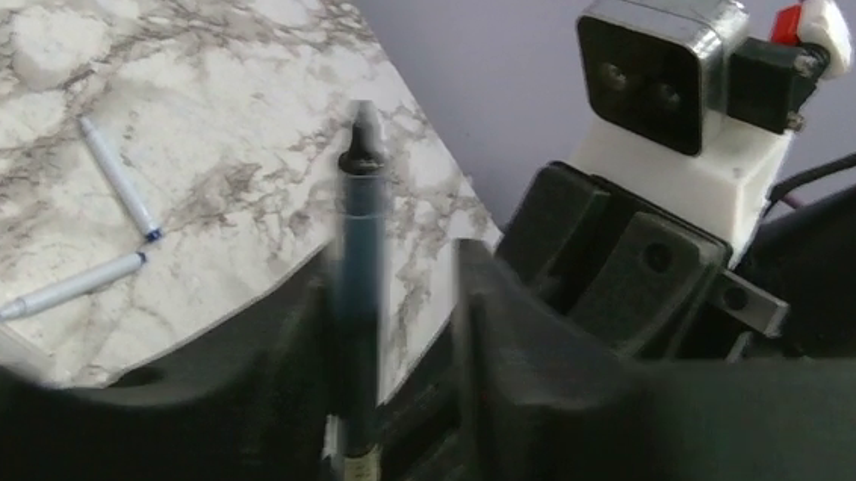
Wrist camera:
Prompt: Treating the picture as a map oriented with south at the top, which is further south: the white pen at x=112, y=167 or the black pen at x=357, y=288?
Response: The white pen.

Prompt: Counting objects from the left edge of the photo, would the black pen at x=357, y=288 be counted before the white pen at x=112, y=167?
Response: No.

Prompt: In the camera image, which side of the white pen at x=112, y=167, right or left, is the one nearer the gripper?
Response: Right.

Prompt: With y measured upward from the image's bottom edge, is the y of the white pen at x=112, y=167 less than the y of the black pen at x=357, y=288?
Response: No.

